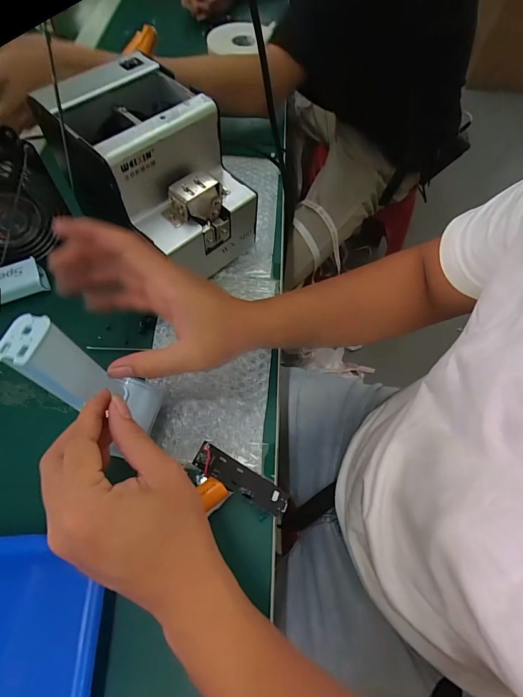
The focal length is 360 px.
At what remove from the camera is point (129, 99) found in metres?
0.367

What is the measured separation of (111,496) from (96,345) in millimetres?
219

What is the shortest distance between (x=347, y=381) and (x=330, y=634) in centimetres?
30.4

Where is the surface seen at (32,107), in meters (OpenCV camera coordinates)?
(-0.212, -0.223, 0.332)

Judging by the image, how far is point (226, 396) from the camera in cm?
35.3

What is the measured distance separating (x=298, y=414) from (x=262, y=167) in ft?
1.182

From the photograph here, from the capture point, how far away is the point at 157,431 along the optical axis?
13.21 inches

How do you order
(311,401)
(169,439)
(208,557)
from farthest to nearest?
(311,401)
(169,439)
(208,557)

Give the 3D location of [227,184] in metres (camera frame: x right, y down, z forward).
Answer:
(-0.036, -0.175, 0.382)

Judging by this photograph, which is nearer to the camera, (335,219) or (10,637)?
(10,637)

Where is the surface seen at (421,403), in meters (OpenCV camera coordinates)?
(0.144, 0.050, 0.321)

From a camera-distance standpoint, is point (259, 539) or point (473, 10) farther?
point (473, 10)

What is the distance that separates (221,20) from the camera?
72.3 cm

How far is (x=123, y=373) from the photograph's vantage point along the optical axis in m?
0.249

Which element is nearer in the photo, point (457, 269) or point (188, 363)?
point (188, 363)

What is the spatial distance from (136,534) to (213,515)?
12.5 cm

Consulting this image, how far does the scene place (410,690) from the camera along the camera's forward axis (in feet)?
1.225

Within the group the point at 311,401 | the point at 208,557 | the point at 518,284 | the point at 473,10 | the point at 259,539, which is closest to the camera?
the point at 208,557

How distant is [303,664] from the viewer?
231 millimetres

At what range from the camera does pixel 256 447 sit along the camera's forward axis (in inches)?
13.21

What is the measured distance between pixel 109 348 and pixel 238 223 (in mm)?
191

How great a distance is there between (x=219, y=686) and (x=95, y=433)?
0.153 meters

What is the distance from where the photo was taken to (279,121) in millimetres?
574
